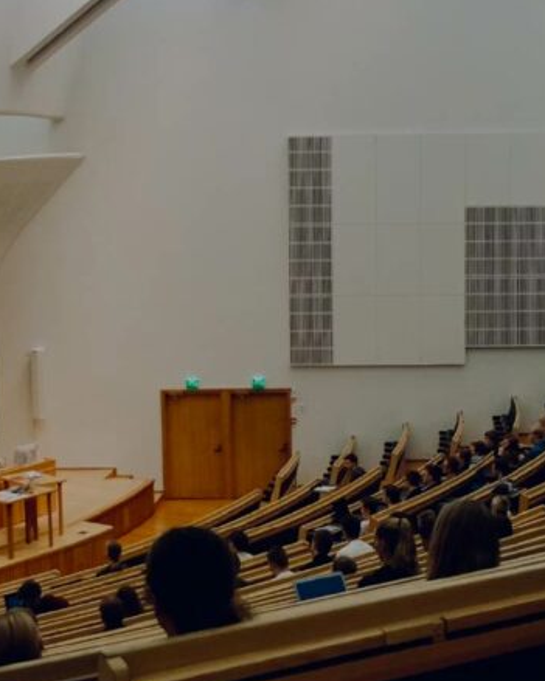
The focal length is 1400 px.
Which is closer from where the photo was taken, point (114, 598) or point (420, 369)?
point (114, 598)

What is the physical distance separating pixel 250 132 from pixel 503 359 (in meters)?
3.25

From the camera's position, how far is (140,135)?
528 inches

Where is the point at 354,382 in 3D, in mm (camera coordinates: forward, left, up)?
(13484, -795, -405)

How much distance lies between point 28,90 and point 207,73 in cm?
172

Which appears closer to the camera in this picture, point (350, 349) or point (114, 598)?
point (114, 598)

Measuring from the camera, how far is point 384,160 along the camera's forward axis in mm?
13295

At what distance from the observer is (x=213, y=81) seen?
43.6 feet

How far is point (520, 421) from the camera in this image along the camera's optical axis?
13424mm

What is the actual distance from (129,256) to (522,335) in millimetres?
3866

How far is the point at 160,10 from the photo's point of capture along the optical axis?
13307mm

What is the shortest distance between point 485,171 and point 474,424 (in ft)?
7.96

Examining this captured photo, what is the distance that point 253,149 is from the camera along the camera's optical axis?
13.4 meters

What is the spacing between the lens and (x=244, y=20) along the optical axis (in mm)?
13186

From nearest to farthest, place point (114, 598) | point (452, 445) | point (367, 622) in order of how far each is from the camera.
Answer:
1. point (367, 622)
2. point (114, 598)
3. point (452, 445)

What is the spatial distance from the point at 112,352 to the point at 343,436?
2384 millimetres

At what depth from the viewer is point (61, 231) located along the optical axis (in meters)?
13.6

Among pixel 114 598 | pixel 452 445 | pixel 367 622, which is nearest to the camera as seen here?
pixel 367 622

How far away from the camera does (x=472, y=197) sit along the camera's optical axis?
43.8 ft

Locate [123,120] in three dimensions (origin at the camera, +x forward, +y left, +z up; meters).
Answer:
(13.41, 1.41, 2.09)

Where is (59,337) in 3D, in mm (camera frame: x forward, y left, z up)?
(13694, 2068, 28)

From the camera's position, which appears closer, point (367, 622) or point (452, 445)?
point (367, 622)

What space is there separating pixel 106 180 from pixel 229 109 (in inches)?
53.6
